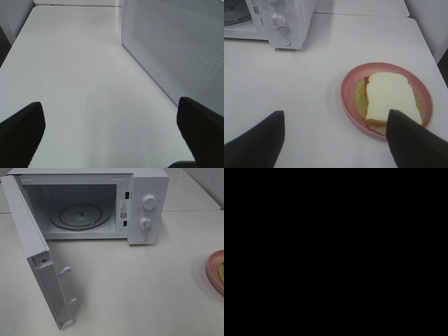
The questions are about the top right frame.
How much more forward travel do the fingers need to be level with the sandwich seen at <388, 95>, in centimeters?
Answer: 23 cm
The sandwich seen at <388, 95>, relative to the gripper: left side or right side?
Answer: right
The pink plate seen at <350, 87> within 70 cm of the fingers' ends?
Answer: yes
